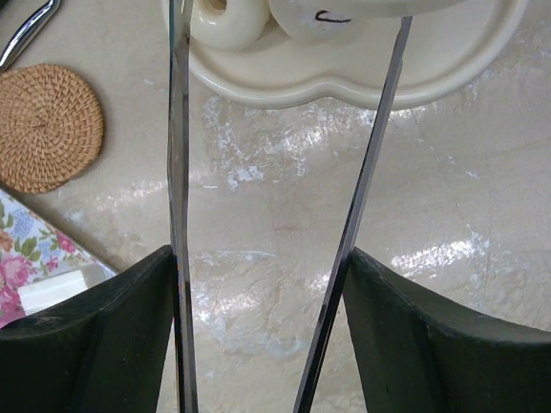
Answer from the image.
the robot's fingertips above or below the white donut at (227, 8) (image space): below
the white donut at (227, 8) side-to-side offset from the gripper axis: left 2.2 centimetres
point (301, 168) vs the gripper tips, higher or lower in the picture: higher
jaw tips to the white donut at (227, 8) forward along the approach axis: 17.3 centimetres
